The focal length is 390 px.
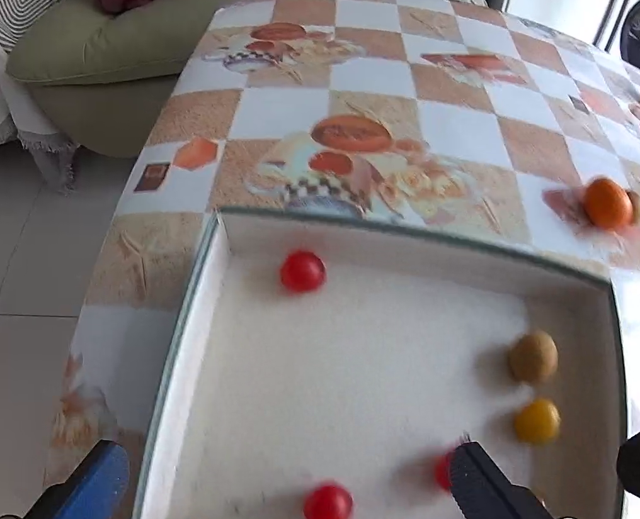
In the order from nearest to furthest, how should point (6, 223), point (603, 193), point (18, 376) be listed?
1. point (603, 193)
2. point (18, 376)
3. point (6, 223)

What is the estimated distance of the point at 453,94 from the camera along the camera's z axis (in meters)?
0.287

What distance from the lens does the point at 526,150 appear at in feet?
0.852

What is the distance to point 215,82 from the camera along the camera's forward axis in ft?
0.950

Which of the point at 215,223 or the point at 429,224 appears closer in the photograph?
the point at 215,223

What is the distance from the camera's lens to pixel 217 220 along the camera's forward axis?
0.176 metres

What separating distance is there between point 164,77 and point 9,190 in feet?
2.622

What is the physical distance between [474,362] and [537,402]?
0.038 m

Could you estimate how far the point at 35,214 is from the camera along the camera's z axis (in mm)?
938

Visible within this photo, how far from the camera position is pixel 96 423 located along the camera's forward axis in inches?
6.13

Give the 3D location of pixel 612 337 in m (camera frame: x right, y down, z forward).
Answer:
(0.150, 0.031, 0.154)

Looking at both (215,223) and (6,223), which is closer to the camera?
(215,223)

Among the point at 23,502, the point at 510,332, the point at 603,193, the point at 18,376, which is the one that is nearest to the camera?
the point at 510,332

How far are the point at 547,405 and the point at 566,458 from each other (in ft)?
0.129

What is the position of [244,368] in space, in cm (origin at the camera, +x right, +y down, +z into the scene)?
(-3.5, 4.9, 17.0)

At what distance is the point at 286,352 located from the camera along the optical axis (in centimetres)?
17.4

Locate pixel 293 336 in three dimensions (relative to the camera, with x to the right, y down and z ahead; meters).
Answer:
(-0.012, 0.036, 0.179)

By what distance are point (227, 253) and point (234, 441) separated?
0.303 ft

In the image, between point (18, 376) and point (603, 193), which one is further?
point (18, 376)

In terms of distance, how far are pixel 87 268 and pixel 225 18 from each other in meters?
0.734

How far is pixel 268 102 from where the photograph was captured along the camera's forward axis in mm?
272

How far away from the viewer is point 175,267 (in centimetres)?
20.0

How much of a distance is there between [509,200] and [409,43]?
20.1 centimetres
